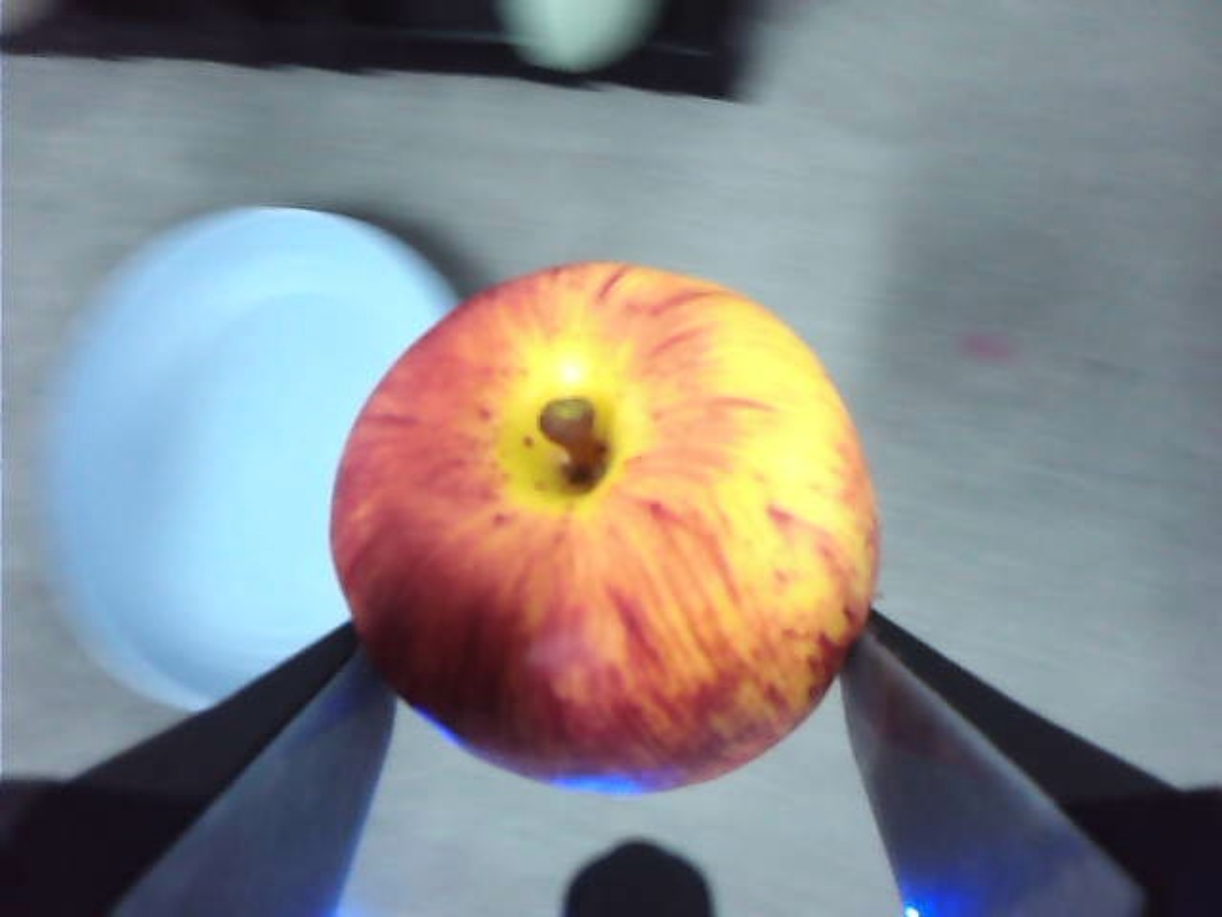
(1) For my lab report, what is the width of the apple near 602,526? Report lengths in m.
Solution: 0.068 m
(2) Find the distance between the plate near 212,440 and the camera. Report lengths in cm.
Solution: 37.7 cm
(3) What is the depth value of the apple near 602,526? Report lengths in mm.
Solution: 95 mm
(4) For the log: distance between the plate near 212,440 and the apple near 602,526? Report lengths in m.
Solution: 0.334 m
